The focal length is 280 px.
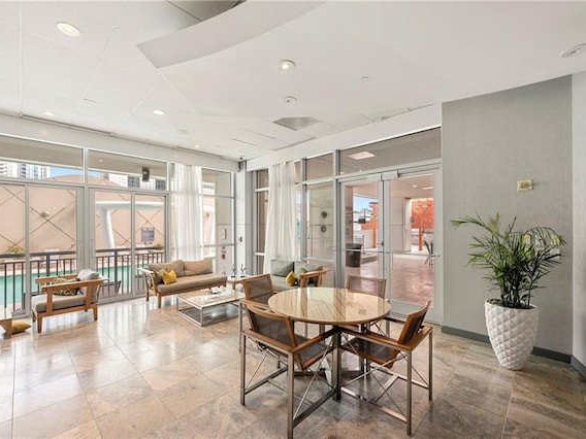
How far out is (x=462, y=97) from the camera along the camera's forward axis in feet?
10.9

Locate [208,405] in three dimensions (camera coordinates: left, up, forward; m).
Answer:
(0.71, -1.57, 2.33)

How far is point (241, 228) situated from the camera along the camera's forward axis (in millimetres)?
7683

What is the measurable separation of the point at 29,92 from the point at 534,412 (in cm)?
655

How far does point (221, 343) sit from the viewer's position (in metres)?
3.56

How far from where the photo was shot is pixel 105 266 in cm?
562

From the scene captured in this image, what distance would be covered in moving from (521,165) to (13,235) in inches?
300

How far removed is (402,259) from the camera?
4.69 metres

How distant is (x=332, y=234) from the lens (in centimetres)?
573

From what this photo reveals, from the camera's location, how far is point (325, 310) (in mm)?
2405

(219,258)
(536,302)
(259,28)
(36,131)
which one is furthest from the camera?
(219,258)

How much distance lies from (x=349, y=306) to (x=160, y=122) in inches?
171

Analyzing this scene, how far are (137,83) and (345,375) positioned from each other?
4137 millimetres

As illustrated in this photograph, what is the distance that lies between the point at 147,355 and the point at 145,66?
130 inches

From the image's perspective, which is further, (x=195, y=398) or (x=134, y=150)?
(x=134, y=150)

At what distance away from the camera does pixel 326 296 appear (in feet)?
9.61

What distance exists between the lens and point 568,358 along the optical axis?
308 cm

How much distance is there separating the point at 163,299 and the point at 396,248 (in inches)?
183

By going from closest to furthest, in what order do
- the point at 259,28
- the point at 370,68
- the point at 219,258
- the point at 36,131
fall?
the point at 259,28 < the point at 370,68 < the point at 36,131 < the point at 219,258

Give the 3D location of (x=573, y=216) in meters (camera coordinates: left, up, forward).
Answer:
(-3.01, 0.03, 3.09)

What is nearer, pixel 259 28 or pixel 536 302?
pixel 259 28

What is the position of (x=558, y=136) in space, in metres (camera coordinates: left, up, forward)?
(-2.94, 0.92, 3.17)

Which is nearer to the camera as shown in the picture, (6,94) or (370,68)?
(370,68)
